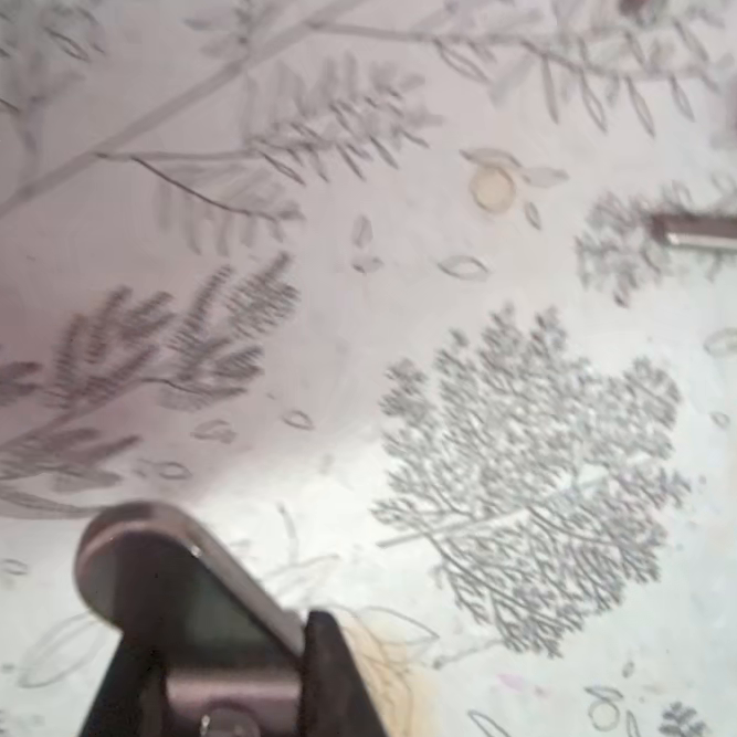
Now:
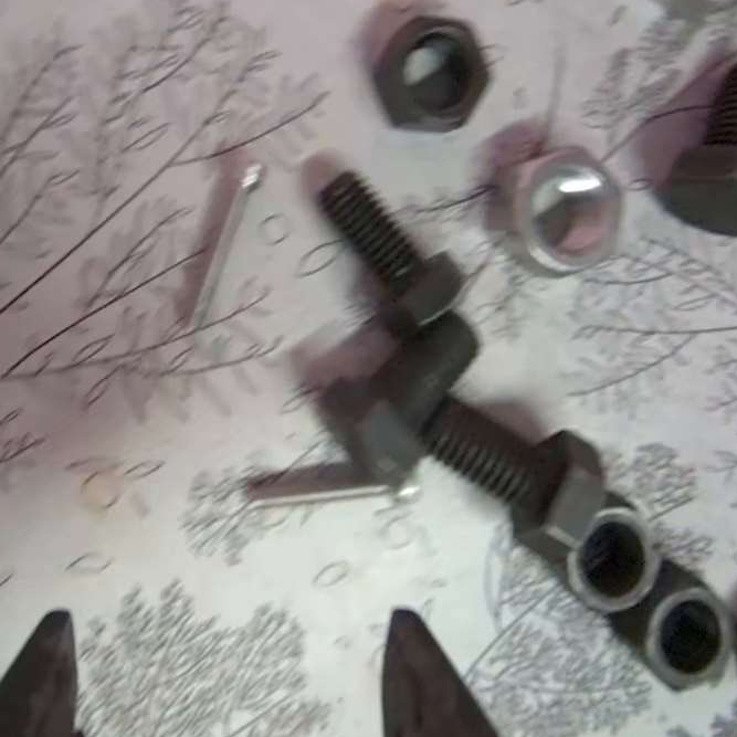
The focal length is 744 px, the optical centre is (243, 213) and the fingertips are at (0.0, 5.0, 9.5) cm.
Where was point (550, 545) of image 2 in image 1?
out of view
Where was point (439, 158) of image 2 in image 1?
out of view
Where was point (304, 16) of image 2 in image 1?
out of view
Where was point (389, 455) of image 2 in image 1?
out of view
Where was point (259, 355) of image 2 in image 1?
[702, 74]
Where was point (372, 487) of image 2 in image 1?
out of view
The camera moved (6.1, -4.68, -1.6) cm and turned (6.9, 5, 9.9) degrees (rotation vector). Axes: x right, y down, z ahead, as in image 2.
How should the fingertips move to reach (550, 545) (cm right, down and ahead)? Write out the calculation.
In image 1: out of view, so can't triangulate
Depth ≈ 14.6 cm
Right of the camera ≈ 6.1 cm
Down from the camera ≈ 6.1 cm
From the fingertips = (right, down, depth) − fingertips = (6.1, 6.1, 14.6) − (0.0, 5.0, 9.5) = (6.1, 1.1, 5.1) cm
Between the fingers? no
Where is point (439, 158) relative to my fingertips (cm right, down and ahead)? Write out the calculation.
In image 1: out of view, so can't triangulate
Depth ≈ 15.9 cm
Right of the camera = (x − centre x) × depth / focal length = (439 − 243) × 15.9 / 744 = 4.2 cm
Down from the camera = (y − centre y) × depth / focal length = (158 − 213) × 15.9 / 744 = -1.2 cm
From the fingertips = (right, down, depth) − fingertips = (4.2, -1.2, 15.9) − (0.0, 5.0, 9.5) = (4.2, -6.2, 6.4) cm
Between the fingers? no
